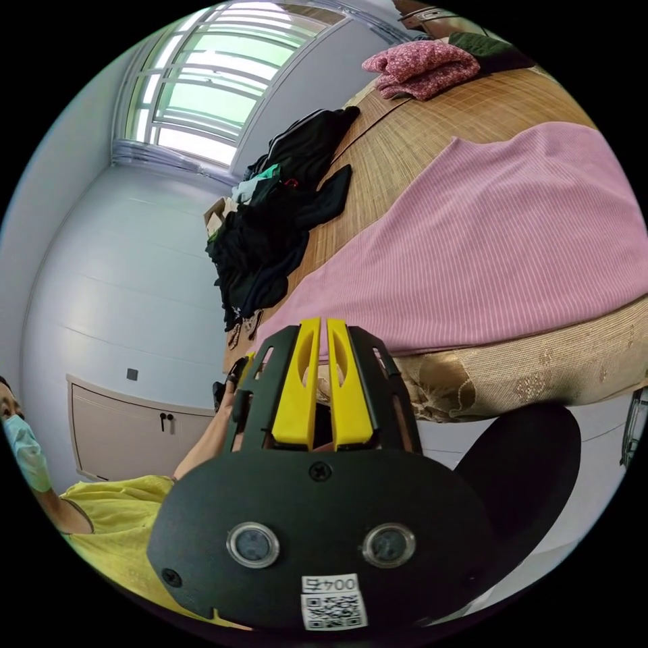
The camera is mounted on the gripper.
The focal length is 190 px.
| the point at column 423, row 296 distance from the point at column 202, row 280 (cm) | 188.6 |
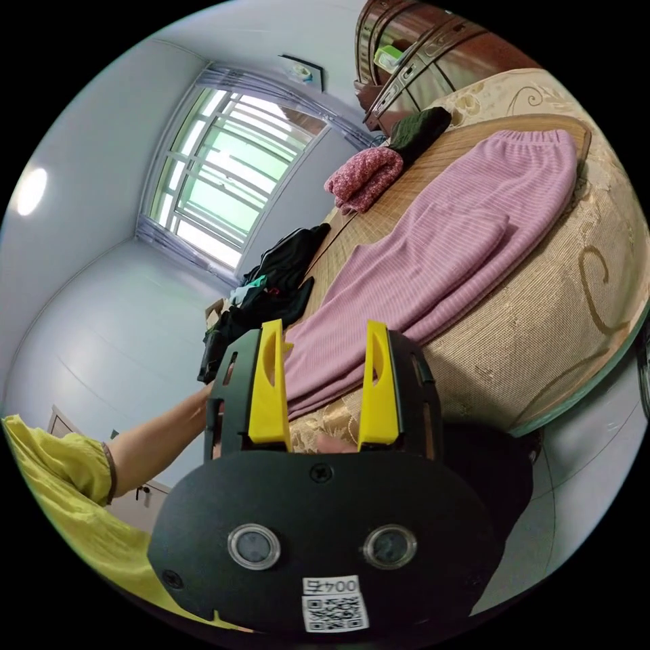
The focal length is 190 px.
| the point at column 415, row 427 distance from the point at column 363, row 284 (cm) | 23.3 |
